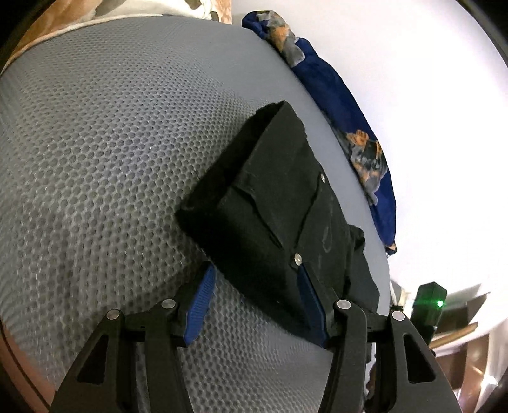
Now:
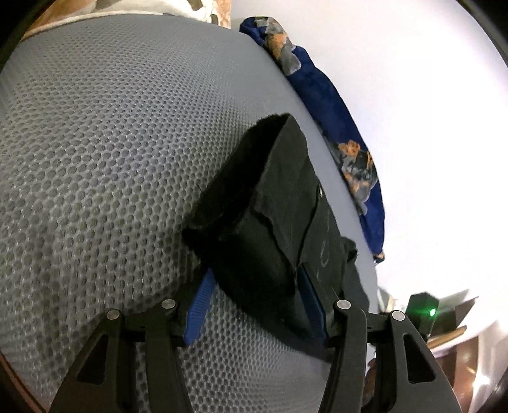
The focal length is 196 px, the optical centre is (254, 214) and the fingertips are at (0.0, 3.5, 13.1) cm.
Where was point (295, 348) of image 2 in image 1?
[302, 337]
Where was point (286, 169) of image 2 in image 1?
[279, 153]
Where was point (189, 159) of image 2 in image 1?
[188, 146]
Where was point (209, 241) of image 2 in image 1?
[197, 219]
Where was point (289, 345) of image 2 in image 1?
[296, 335]
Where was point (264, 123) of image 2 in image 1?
[264, 112]
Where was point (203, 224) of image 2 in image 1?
[195, 205]
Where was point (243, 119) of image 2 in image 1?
[244, 109]
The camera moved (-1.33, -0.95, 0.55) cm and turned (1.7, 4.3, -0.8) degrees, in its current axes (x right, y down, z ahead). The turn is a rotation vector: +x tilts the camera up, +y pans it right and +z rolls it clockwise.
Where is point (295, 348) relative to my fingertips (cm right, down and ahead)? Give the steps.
In image 1: (302, 337)
Lens distortion: too large to triangulate
Depth by eye ≈ 16.2 cm
Right of the camera ≈ 4.2 cm
Down from the camera ≈ 13.6 cm
From the fingertips = (right, down, depth) - fingertips = (4.2, 13.6, 16.2) - (0.0, 3.5, 13.1) = (4.2, 10.1, 3.1) cm
Between the fingers? no
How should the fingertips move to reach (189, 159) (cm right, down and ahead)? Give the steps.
In image 1: (188, 146)
Lens distortion: small
Without the rotation = (188, 146) rotated by (-1.7, -4.3, 0.8) degrees = (173, 150)
Disparity in x = 173 - 189 = -16 px
Pixels from centre = 173 - 254 = -81 px
Depth = (focal length × move right - pixels from centre × move ahead) / disparity = (196 × (-1.33) - (-81) × 0.55) / (-16) = (-260.68 - (-44.55)) / (-16) = -216.13 / (-16) = 13.5 cm
Right of the camera ≈ -4.8 cm
Down from the camera ≈ -4.0 cm
From the fingertips = (right, down, depth) - fingertips = (-4.8, -4.0, 13.5) - (0.0, 3.5, 13.1) = (-4.8, -7.5, 0.4) cm
Between the fingers? no
